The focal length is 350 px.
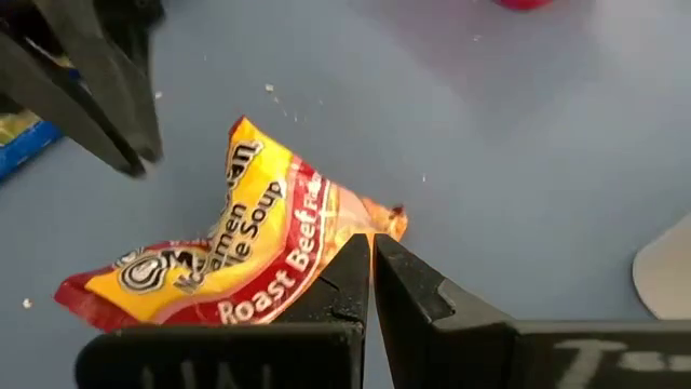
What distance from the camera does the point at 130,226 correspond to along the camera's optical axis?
220mm

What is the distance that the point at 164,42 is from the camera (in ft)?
1.002

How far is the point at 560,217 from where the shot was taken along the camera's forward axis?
7.70 inches

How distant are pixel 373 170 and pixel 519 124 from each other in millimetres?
100

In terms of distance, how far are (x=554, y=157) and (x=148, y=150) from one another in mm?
216

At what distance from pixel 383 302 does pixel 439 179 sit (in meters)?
0.139

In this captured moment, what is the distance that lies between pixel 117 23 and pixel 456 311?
0.472 feet

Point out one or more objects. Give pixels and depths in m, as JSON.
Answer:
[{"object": "packet", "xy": [217, 271], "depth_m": 0.147}]

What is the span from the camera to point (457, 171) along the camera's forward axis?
216 millimetres

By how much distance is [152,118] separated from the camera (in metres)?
0.115

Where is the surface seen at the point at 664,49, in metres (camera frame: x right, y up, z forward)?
(0.225, 0.102, 0.246)

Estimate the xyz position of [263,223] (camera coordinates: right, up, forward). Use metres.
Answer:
(-0.035, -0.013, 0.155)

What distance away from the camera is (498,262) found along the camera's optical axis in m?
0.188

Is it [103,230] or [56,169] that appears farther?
[56,169]

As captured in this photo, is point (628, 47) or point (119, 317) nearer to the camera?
point (119, 317)

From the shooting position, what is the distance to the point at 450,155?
222 mm

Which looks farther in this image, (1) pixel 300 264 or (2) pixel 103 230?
(2) pixel 103 230

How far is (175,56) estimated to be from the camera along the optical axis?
0.965ft
